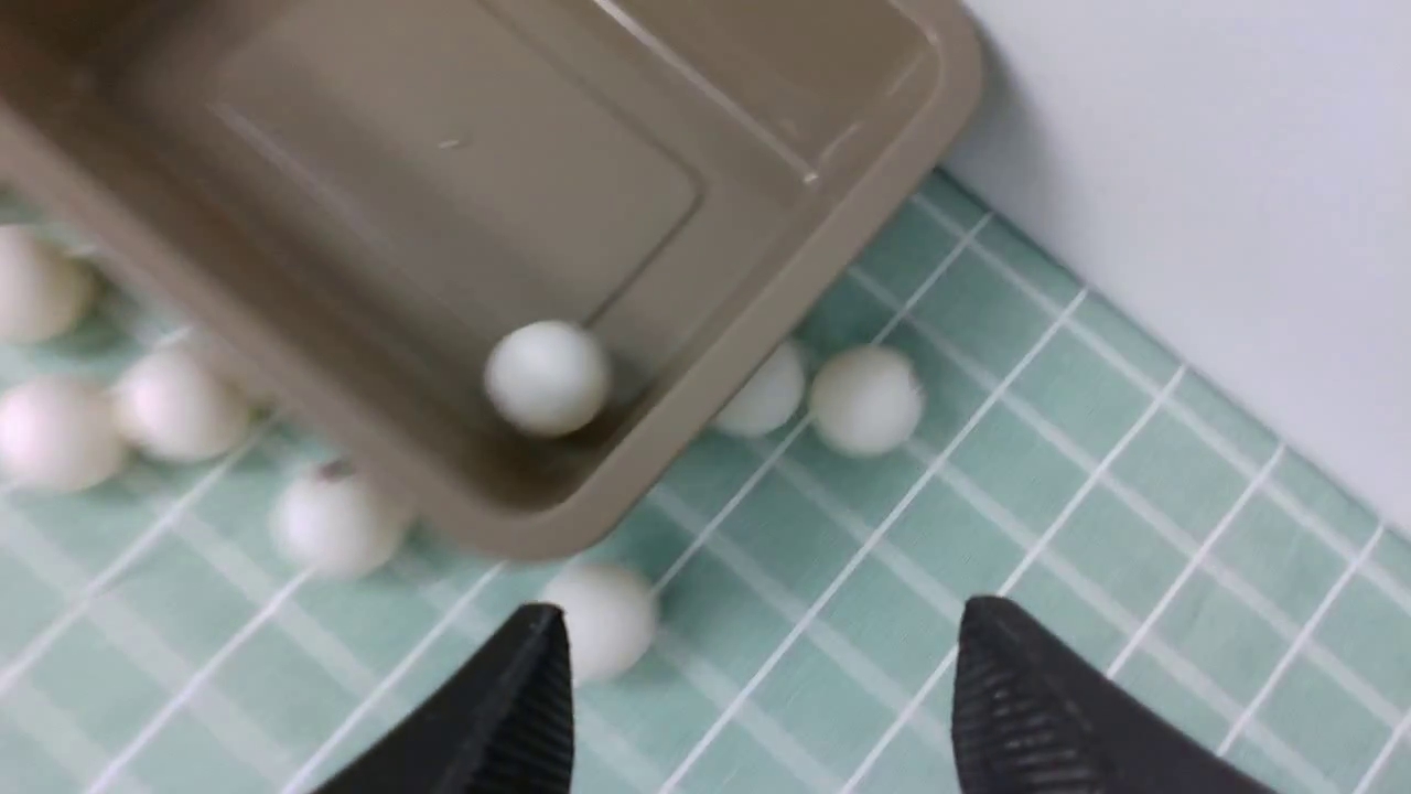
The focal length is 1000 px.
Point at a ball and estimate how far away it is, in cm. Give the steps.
Position in the image: (869, 395)
Opposite edges: (815, 426), (916, 377)
Size in the image = √((916 - 815)² + (426 - 377)²) = 112 px
True size ≈ 4.0 cm
Distance = focal length · true size / size in the image = 1000 · 4.0 / 112 = 35.7 cm
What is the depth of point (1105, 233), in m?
0.360
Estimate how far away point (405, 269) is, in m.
0.380
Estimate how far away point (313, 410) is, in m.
0.274
